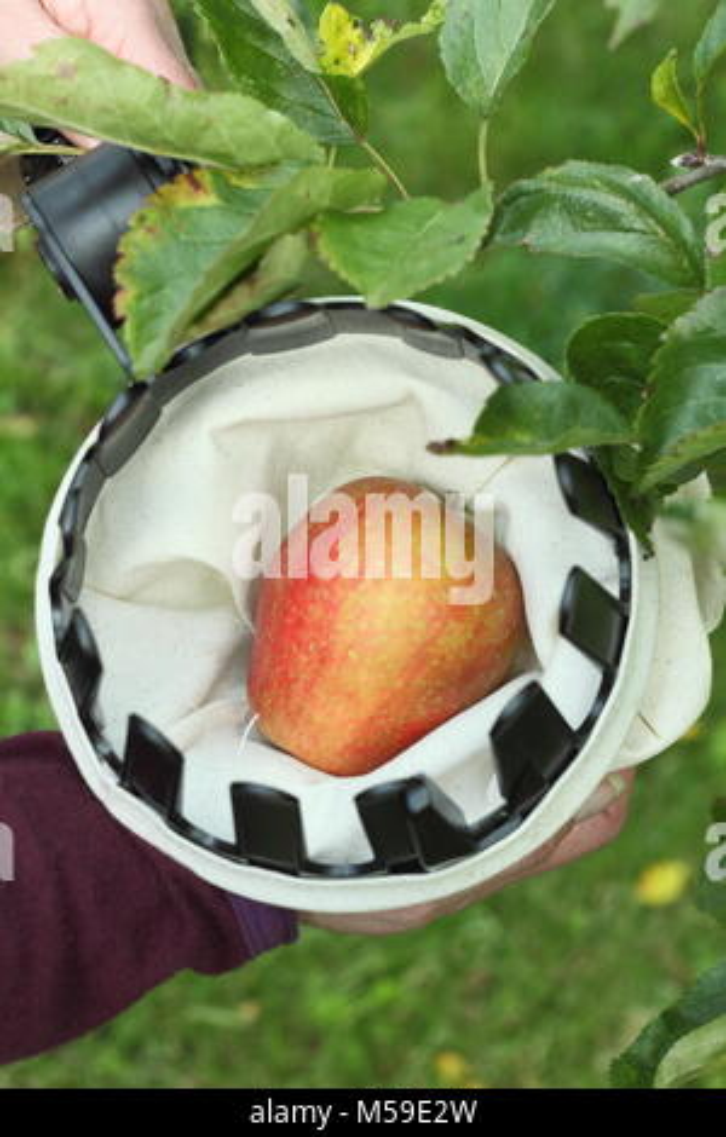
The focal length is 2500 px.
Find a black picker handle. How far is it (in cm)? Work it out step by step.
Pixel: (90, 221)
Edge pixels: (100, 146), (122, 366)
Apparent span = √((122 − 100)² + (366 − 146)²) = 221 px
True span ≈ 5.5 cm
Depth = focal length × true span ÷ apparent span = 2500 × 5.5 ÷ 221 = 62.2 cm
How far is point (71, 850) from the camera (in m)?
0.792
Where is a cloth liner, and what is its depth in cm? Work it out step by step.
Pixel: (211, 610)
Edge pixels: (90, 543), (715, 615)
Apparent span = √((715 − 90)² + (615 − 543)²) = 629 px
True span ≈ 17.4 cm
Depth = focal length × true span ÷ apparent span = 2500 × 17.4 ÷ 629 = 69.2 cm
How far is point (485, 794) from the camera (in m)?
0.672
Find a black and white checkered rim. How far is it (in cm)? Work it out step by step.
Pixel: (388, 804)
Edge pixels: (165, 373), (494, 843)
Apparent span = √((494 − 165)² + (843 − 373)²) = 574 px
True span ≈ 15.2 cm
Depth = focal length × true span ÷ apparent span = 2500 × 15.2 ÷ 574 = 66.2 cm
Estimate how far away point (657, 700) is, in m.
0.680
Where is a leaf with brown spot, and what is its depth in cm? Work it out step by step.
Pixel: (216, 243)
Edge pixels: (119, 310), (364, 170)
Apparent span = √((364 − 119)² + (310 − 170)²) = 282 px
True span ≈ 6.0 cm
Depth = focal length × true span ÷ apparent span = 2500 × 6.0 ÷ 282 = 53.2 cm
